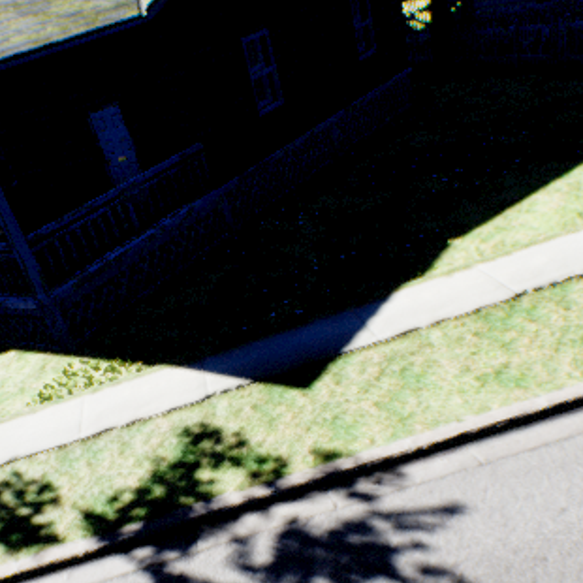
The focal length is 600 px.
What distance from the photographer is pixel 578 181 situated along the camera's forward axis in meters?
11.3

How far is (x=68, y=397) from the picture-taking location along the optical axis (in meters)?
8.33

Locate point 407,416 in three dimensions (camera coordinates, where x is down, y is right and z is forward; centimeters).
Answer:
(130, 114, 623)

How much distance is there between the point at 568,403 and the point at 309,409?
247 centimetres

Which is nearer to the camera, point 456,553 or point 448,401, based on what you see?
point 456,553

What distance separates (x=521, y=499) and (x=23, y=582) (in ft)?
15.2

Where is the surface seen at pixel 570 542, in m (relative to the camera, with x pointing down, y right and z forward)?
(1.89, 2.04, 4.59)

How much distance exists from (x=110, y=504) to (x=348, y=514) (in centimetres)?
250

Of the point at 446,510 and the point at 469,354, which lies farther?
the point at 469,354

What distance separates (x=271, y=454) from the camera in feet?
20.0

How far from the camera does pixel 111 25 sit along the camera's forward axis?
10251mm

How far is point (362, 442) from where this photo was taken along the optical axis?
598cm

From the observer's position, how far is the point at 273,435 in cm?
640

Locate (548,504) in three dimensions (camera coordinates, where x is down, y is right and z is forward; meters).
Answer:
(1.74, 2.02, 4.96)

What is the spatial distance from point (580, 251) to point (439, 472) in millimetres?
4450

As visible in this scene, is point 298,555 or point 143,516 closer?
point 298,555

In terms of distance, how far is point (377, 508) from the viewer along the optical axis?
5.27m

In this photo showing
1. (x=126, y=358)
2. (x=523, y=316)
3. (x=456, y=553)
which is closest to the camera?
(x=456, y=553)

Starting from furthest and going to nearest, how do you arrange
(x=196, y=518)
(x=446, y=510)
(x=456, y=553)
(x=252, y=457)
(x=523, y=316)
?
(x=523, y=316) > (x=252, y=457) > (x=196, y=518) > (x=446, y=510) > (x=456, y=553)

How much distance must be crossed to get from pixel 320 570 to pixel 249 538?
79cm

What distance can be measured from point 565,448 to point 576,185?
6735 mm

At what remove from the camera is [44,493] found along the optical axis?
20.7ft

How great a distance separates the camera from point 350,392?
22.5ft
